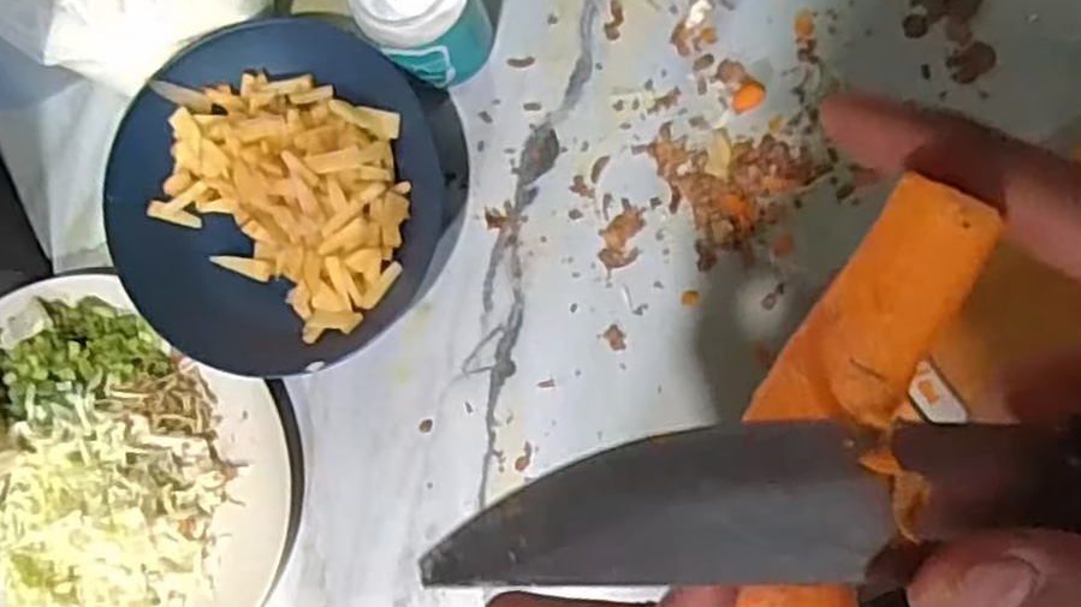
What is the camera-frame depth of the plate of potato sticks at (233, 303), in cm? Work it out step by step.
Edge pixels: (278, 17), (278, 378)
Real size across the line of sight ≈ 21.1 cm
Apparent size = 378 - 17 = 361 px
Focal length ≈ 920 px
Distance = focal length × real size / apparent size = 920 × 21.1 / 361 = 53.8 cm
